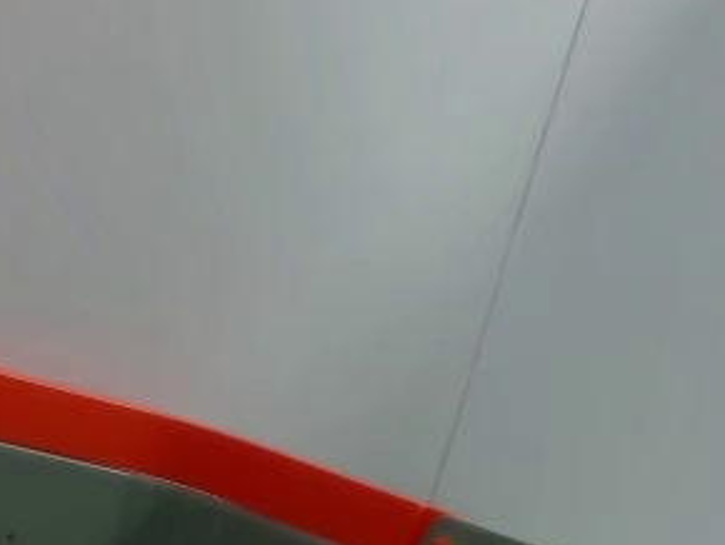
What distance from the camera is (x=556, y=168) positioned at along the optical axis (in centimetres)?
70.9

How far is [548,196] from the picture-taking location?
709mm

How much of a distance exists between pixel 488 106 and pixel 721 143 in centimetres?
18.3

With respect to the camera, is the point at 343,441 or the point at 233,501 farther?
the point at 343,441

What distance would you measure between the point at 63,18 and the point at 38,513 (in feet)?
0.55

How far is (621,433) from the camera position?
0.79 meters

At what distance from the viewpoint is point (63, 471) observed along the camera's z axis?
52.3 cm

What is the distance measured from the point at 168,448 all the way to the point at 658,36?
0.34 m

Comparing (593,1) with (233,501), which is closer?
(233,501)

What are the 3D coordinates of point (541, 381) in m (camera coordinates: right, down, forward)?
(0.086, 0.052, 0.733)

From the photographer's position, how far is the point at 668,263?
0.79 meters

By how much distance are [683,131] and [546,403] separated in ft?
0.50

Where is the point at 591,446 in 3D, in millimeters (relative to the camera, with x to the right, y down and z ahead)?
(116, 88, 772)

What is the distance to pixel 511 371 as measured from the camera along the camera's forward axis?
71.4 cm

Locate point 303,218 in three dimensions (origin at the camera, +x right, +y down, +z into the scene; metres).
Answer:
(-0.023, -0.021, 0.604)

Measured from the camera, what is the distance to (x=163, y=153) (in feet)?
1.80

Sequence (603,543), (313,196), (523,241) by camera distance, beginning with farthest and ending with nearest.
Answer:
(603,543) > (523,241) > (313,196)

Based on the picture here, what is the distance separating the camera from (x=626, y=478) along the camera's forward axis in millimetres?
799

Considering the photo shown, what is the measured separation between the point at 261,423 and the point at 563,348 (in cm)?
19.2

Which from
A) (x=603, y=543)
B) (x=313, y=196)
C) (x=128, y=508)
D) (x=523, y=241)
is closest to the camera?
(x=128, y=508)

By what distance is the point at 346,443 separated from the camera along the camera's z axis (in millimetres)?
645

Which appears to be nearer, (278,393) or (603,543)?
(278,393)

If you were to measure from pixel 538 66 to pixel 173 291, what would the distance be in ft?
0.70
